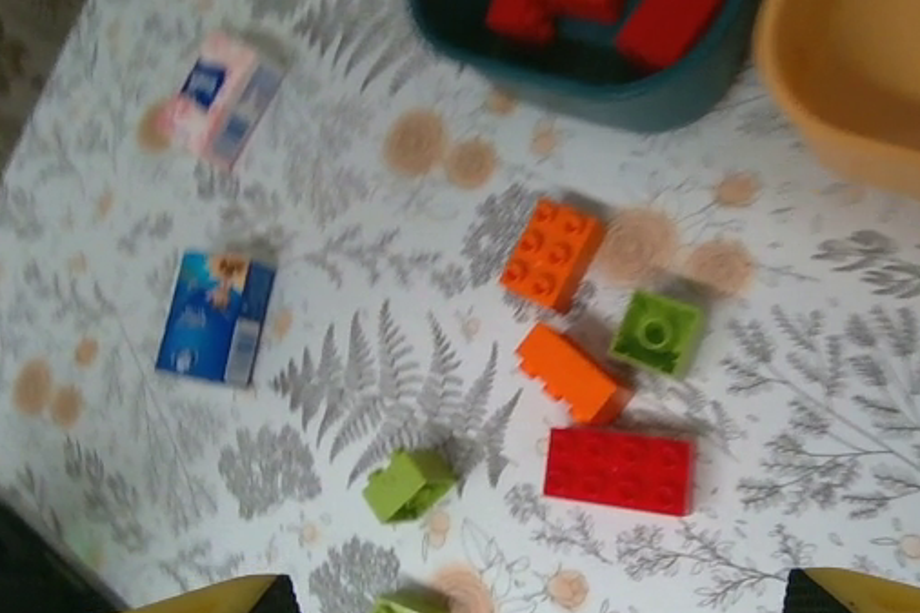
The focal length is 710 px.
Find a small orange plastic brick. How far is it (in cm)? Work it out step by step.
Location: (555, 251)
Edge pixels: (531, 299), (575, 210)
Size in the image = sqrt((575 - 531)^2 + (299 - 210)^2) = 99 px
Actual size: about 4.7 cm
Depth = focal length * actual size / size in the image = 710 * 4.7 / 99 = 33.7 cm
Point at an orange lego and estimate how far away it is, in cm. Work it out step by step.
Location: (571, 379)
Edge pixels: (525, 340), (615, 416)
Size in the image = sqrt((615 - 525)^2 + (416 - 340)^2) = 118 px
Actual size: about 5.3 cm
Depth = focal length * actual size / size in the image = 710 * 5.3 / 118 = 31.9 cm
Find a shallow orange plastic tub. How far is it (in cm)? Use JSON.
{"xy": [902, 108], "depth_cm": 30.3}
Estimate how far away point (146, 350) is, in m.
0.456
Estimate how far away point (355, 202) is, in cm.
41.1
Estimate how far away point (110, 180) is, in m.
0.500
